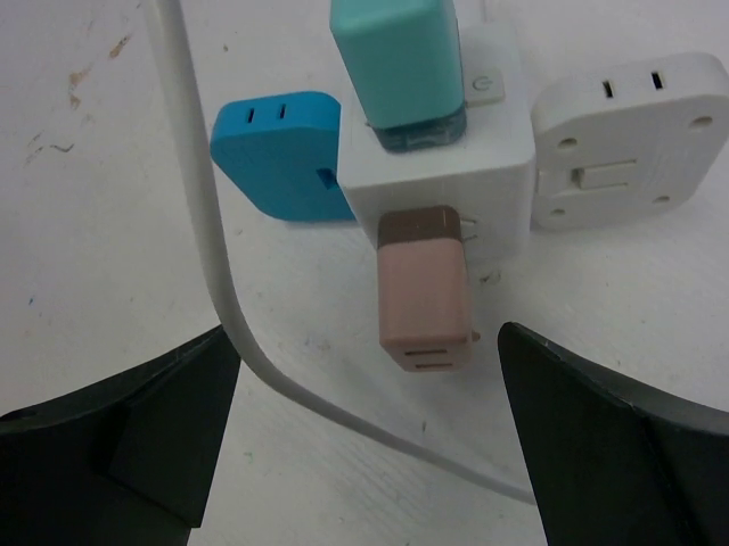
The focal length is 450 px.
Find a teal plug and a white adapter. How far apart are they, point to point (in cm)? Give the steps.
Teal plug: pixel (399, 46), depth ≈ 10.1 cm
White adapter: pixel (631, 135), depth ≈ 13.2 cm
Offset in the image plane ≈ 7.2 cm
Depth offset = 13.2 - 10.1 = 3.1 cm
Distance = sqrt(offset in the image plane^2 + depth offset^2) = sqrt(7.2^2 + 3.1^2) = 7.8 cm
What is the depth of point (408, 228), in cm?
14.0
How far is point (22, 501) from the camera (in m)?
0.06
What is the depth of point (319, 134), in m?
0.16
